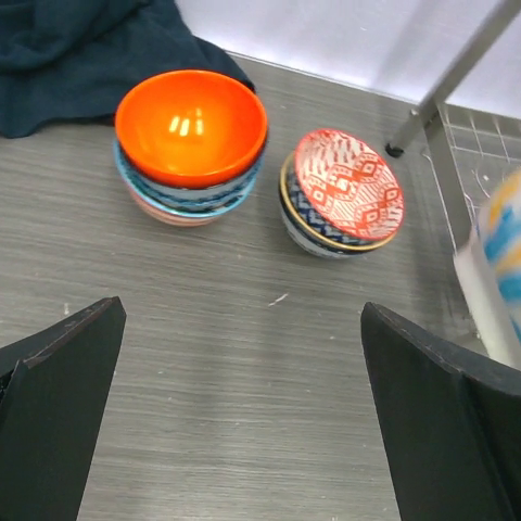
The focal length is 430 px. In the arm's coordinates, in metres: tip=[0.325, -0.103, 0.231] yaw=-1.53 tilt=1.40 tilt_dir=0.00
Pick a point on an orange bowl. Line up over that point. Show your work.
Orange bowl: at (190, 127)
Where the gripper would land: (175, 414)
Gap right in the image ~ -0.017 m (measured parallel to the ground, though from here the point appears right of the landing spot)
Gap up in the image ~ 0.206 m
Image right, in the arm's axes = (cos(yaw), sin(yaw)) = (cos(-1.53), sin(-1.53)) = (0.041, -0.999)
Image up, in the arm's axes = (-sin(yaw), cos(yaw)) = (0.999, 0.041)
Move = gap right * image right + gap up * image up = -0.017 * (0.041, -0.999) + 0.206 * (0.999, 0.041) = (0.205, 0.025) m
Goal = tip + move = (0.325, -0.103) + (0.205, 0.025) = (0.530, -0.078) m
Distance to move = sqrt(0.205**2 + 0.025**2) = 0.207 m
Lined up to begin with (within 0.02 m)? 0.207 >= 0.02, so no
